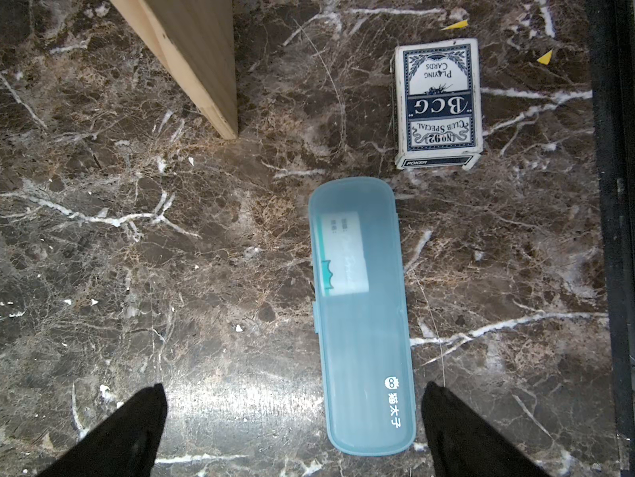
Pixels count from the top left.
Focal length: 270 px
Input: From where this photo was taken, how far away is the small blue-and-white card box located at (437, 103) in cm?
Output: 23.8
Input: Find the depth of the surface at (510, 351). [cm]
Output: 24.8
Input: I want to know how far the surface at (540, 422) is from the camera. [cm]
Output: 24.5
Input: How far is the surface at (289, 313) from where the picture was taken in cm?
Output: 24.6
